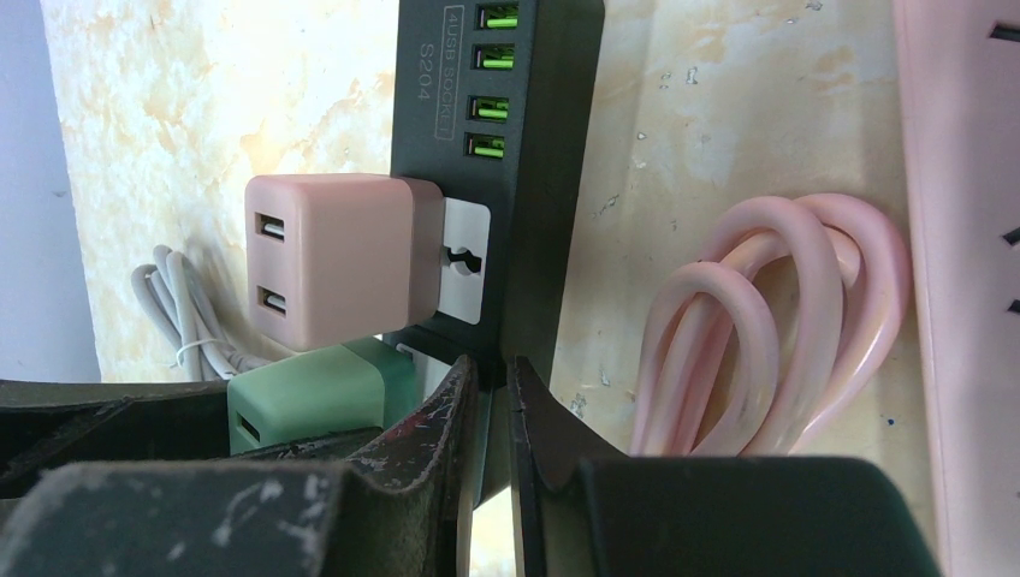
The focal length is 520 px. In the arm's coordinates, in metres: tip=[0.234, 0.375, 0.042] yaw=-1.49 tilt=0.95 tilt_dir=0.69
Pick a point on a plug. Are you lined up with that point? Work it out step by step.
Plug: pixel (345, 228)
Spot straight below the gripper: (496, 363)
Offset right in the image: about -0.013 m
Offset up in the image: about 0.038 m
Image right, in the arm's axes = (cos(yaw), sin(yaw)) = (cos(-1.49), sin(-1.49)) = (0.081, -0.997)
Image up, in the arm's axes = (-sin(yaw), cos(yaw)) = (0.997, 0.081)
Move = offset right * image right + offset up * image up = -0.013 * (0.081, -0.997) + 0.038 * (0.997, 0.081) = (0.037, 0.016) m
Target = tip + move = (0.234, 0.375) + (0.037, 0.016) = (0.271, 0.391) m
Length of the move = sqrt(0.037^2 + 0.016^2) = 0.040 m
Lined up (within 0.02 m)? 0.040 >= 0.02, so no
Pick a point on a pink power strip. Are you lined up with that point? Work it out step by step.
Pink power strip: pixel (958, 33)
Spot straight below the gripper: (496, 363)
Offset right in the image: about 0.095 m
Offset up in the image: about 0.070 m
Image right, in the arm's axes = (cos(yaw), sin(yaw)) = (cos(-1.49), sin(-1.49)) = (0.081, -0.997)
Image up, in the arm's axes = (-sin(yaw), cos(yaw)) = (0.997, 0.081)
Move = offset right * image right + offset up * image up = 0.095 * (0.081, -0.997) + 0.070 * (0.997, 0.081) = (0.077, -0.089) m
Target = tip + move = (0.234, 0.375) + (0.077, -0.089) = (0.311, 0.286) m
Length of the move = sqrt(0.077^2 + (-0.089)^2) = 0.118 m
Lined up (within 0.02 m)? 0.118 >= 0.02, so no
